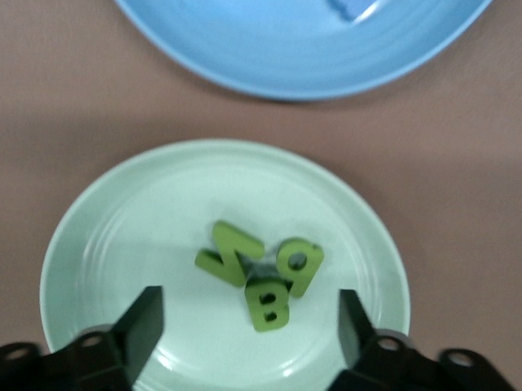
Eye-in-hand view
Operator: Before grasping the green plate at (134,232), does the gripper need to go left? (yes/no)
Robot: Yes.
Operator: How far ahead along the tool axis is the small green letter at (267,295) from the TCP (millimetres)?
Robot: Close to 33mm.
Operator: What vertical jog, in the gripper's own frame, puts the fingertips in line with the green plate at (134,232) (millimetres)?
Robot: The gripper should go 29mm up.
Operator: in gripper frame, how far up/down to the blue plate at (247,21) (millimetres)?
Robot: Go 135mm up.
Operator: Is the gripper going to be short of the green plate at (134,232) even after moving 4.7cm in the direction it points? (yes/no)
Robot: No.
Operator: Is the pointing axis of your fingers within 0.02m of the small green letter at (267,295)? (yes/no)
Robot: Yes.
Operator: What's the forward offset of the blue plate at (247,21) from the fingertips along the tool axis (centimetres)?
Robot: The blue plate at (247,21) is 1.3cm ahead.
